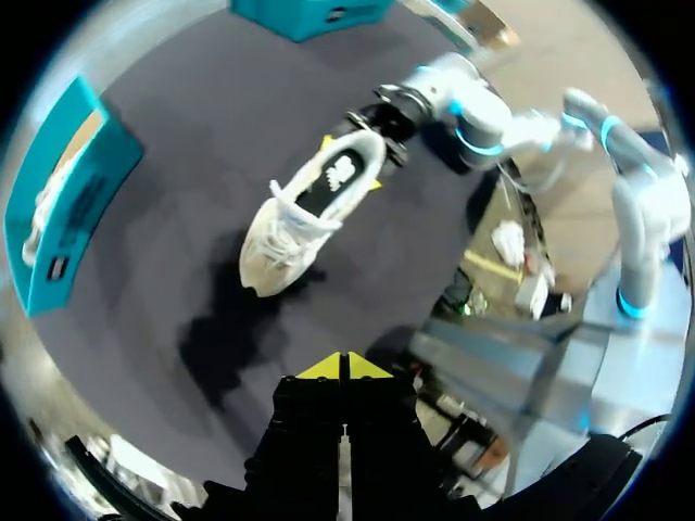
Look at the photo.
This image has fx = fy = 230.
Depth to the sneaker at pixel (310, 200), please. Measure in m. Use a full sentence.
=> The distance from the camera to the sneaker at pixel (310, 200) is 0.337 metres.
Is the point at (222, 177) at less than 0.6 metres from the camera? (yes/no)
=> yes
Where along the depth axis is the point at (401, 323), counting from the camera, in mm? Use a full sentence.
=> The point at (401, 323) has a depth from the camera of 443 millimetres.
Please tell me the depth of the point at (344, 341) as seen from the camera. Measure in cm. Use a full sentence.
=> The point at (344, 341) sits 40.3 centimetres from the camera.
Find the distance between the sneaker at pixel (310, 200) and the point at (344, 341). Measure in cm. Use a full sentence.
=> The direct distance between the sneaker at pixel (310, 200) and the point at (344, 341) works out to 25.2 centimetres.
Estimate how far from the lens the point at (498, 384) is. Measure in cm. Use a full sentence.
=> From the lens, the point at (498, 384) is about 45.5 centimetres away.
